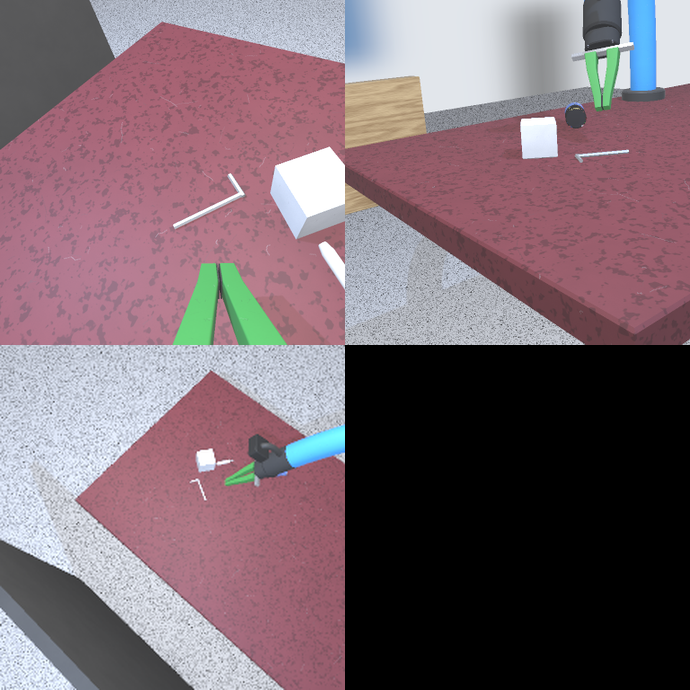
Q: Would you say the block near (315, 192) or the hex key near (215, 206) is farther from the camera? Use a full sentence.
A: Between the block near (315, 192) and the hex key near (215, 206), the more distant from the lens is the hex key.
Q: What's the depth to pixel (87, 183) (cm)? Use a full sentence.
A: The distance between the lens and pixel (87, 183) is 26.5 cm.
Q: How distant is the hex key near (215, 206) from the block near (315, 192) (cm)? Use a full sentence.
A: The direct distance between the block near (315, 192) and the hex key near (215, 206) works out to 8.0 cm.
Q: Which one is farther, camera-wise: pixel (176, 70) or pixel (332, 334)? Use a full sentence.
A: Between pixel (176, 70) and pixel (332, 334), the more distant from the lens is pixel (176, 70).
